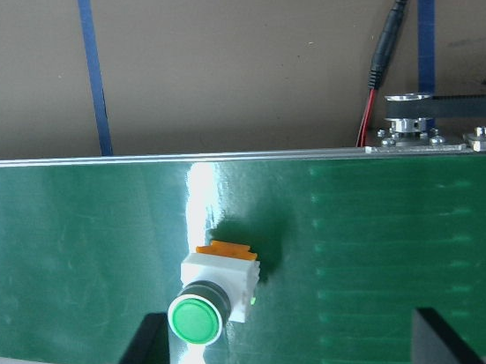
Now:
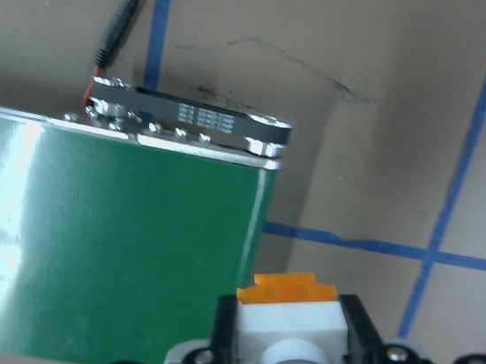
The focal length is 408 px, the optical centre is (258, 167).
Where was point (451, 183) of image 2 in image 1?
out of view
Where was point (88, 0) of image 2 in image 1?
[350, 28]
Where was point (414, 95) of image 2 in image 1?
out of view
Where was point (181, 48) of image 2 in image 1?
[455, 45]
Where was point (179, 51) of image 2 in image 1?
[453, 49]
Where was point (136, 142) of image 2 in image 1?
[471, 150]
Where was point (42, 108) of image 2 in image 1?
[320, 145]
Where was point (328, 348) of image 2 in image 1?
out of view
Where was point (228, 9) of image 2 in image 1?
out of view
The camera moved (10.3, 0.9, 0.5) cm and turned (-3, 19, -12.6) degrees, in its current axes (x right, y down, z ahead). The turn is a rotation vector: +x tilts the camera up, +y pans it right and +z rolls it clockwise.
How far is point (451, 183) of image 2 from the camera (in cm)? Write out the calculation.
In image 1: out of view, so can't triangulate
Estimated depth ≈ 31.5 cm
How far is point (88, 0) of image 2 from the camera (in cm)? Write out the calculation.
In image 1: (350, 28)
Lens distortion: small
With the camera's turn undone = (350, 28) rotated by (3, -19, 12.6) degrees = (245, 17)
Parallax in x = 245 - 88 = 157 px
Pixels from centre = 245 - 258 = -13 px
Depth = (focal length · move right - pixels from centre · move ahead) / parallax = (408 · 10.3 - (-13) · 0.5) / 157 = (4202.4 - (-6.5)) / 157 = 4208.9 / 157 = 26.8 cm
